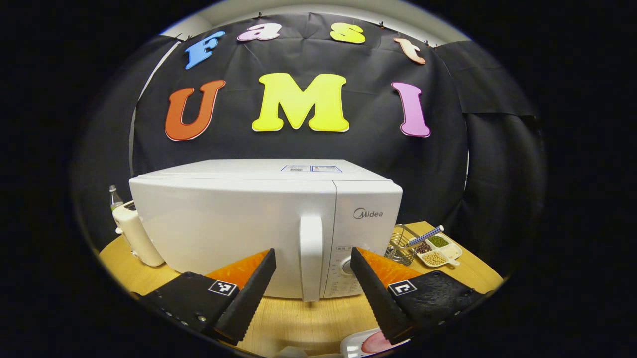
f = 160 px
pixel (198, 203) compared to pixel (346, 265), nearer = pixel (198, 203)
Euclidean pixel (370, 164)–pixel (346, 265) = 0.47 m
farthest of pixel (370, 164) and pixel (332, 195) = pixel (370, 164)
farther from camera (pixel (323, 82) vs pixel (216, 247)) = pixel (323, 82)
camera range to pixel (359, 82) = 0.51 m
